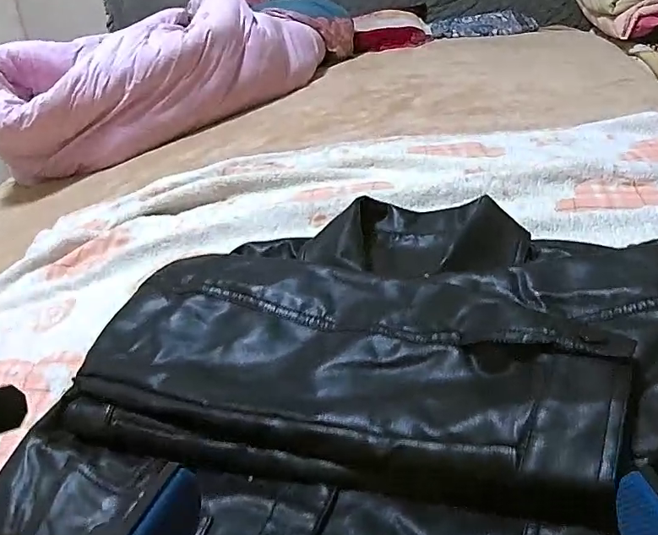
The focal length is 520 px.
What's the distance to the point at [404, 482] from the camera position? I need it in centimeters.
Approx. 23.8 cm
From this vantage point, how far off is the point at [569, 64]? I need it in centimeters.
Approx. 105.8 cm
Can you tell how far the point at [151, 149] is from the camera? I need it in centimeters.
Approx. 112.7 cm
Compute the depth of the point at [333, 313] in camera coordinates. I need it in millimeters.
Approx. 353 mm
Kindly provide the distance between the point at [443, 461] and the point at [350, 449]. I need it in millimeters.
Approx. 49 mm
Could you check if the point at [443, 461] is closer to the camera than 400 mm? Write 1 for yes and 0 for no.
1
